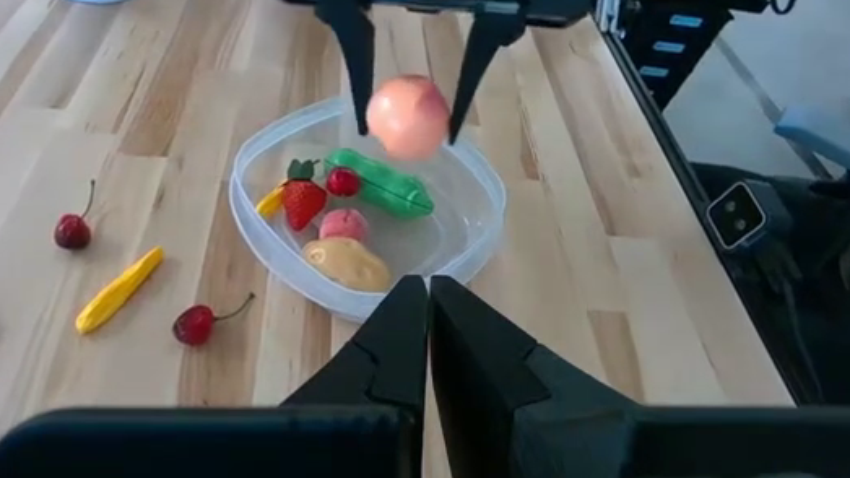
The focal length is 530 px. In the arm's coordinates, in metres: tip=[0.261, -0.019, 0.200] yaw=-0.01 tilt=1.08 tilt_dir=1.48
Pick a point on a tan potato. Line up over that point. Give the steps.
Tan potato: pixel (348, 259)
Where the gripper would land: below the picture
Offset right in the picture ~ -0.009 m
Offset up in the picture ~ 0.138 m
Picture right, in the arm's axes = (cos(yaw), sin(yaw)) = (cos(-0.01), sin(-0.01)) = (1.000, -0.010)
Picture up, in the arm's axes = (-sin(yaw), cos(yaw)) = (0.010, 1.000)
Move = offset right * picture right + offset up * picture up = -0.009 * (1.000, -0.010) + 0.138 * (0.010, 1.000) = (-0.008, 0.138) m
Goal = tip + move = (0.261, -0.019) + (-0.008, 0.138) = (0.253, 0.119) m
Distance to move = sqrt((-0.008)**2 + 0.138**2) = 0.138 m
Already lined up (within 0.02 m)? 0.138 >= 0.02, so no
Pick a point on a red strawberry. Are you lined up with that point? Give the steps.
Red strawberry: pixel (303, 205)
Where the gripper would land: below the picture
Offset right in the picture ~ -0.043 m
Offset up in the picture ~ 0.187 m
Picture right, in the arm's axes = (cos(yaw), sin(yaw)) = (cos(-0.01), sin(-0.01)) = (1.000, -0.010)
Picture up, in the arm's axes = (-sin(yaw), cos(yaw)) = (0.010, 1.000)
Move = offset right * picture right + offset up * picture up = -0.043 * (1.000, -0.010) + 0.187 * (0.010, 1.000) = (-0.041, 0.187) m
Goal = tip + move = (0.261, -0.019) + (-0.041, 0.187) = (0.220, 0.168) m
Distance to move = sqrt((-0.041)**2 + 0.187**2) = 0.191 m
Lined up (within 0.02 m)? 0.191 >= 0.02, so no
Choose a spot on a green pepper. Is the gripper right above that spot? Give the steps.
Green pepper: pixel (382, 186)
Where the gripper would land: below the picture
Offset right in the picture ~ 0.012 m
Offset up in the picture ~ 0.211 m
Picture right, in the arm's axes = (cos(yaw), sin(yaw)) = (cos(-0.01), sin(-0.01)) = (1.000, -0.010)
Picture up, in the arm's axes = (-sin(yaw), cos(yaw)) = (0.010, 1.000)
Move = offset right * picture right + offset up * picture up = 0.012 * (1.000, -0.010) + 0.211 * (0.010, 1.000) = (0.014, 0.211) m
Goal = tip + move = (0.261, -0.019) + (0.014, 0.211) = (0.275, 0.192) m
Distance to move = sqrt(0.014**2 + 0.211**2) = 0.211 m
Lined up (within 0.02 m)? 0.211 >= 0.02, so no
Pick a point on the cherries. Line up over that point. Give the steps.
Cherries: pixel (70, 231)
Where the gripper would land: below the picture
Offset right in the picture ~ -0.190 m
Offset up in the picture ~ 0.157 m
Picture right, in the arm's axes = (cos(yaw), sin(yaw)) = (cos(-0.01), sin(-0.01)) = (1.000, -0.010)
Picture up, in the arm's axes = (-sin(yaw), cos(yaw)) = (0.010, 1.000)
Move = offset right * picture right + offset up * picture up = -0.190 * (1.000, -0.010) + 0.157 * (0.010, 1.000) = (-0.188, 0.159) m
Goal = tip + move = (0.261, -0.019) + (-0.188, 0.159) = (0.073, 0.140) m
Distance to move = sqrt((-0.188)**2 + 0.159**2) = 0.246 m
Already lined up (within 0.02 m)? 0.246 >= 0.02, so no
